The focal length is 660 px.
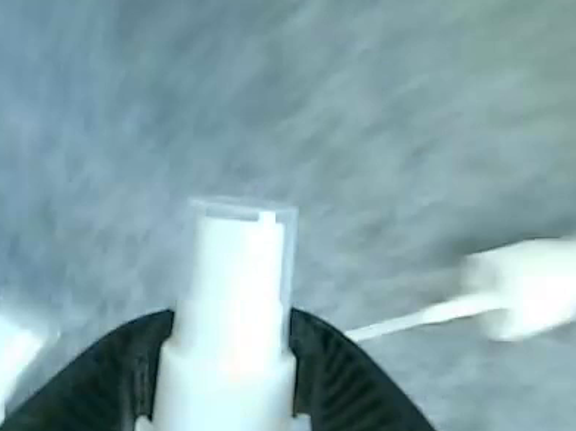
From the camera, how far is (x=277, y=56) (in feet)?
0.51

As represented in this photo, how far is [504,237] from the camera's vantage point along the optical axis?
0.17 m

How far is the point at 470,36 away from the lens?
0.522ft

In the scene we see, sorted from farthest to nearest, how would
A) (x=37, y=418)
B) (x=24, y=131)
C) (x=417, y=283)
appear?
1. (x=417, y=283)
2. (x=24, y=131)
3. (x=37, y=418)

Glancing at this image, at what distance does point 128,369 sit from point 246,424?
0.02m

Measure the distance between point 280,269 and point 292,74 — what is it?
55mm

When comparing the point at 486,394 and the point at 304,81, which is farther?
the point at 486,394

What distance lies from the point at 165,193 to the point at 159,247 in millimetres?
14

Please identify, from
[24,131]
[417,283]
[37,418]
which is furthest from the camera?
[417,283]

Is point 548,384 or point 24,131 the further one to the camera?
point 548,384

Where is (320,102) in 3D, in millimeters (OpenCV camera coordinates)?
(8, -27, 158)

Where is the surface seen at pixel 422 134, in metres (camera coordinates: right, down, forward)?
(0.033, -0.020, 0.163)

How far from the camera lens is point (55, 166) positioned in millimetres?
153

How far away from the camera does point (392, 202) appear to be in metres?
0.17

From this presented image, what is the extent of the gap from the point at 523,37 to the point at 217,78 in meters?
0.07

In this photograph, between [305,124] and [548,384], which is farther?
[548,384]

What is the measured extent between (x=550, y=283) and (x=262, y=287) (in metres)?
0.08

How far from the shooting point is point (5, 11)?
14.4 centimetres

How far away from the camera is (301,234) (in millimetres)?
164

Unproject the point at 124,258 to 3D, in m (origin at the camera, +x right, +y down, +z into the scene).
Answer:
(-0.040, 0.010, 0.160)

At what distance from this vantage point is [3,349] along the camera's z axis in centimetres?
14.7

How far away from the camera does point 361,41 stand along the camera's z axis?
0.16 m

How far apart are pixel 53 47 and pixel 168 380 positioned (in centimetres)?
8.2
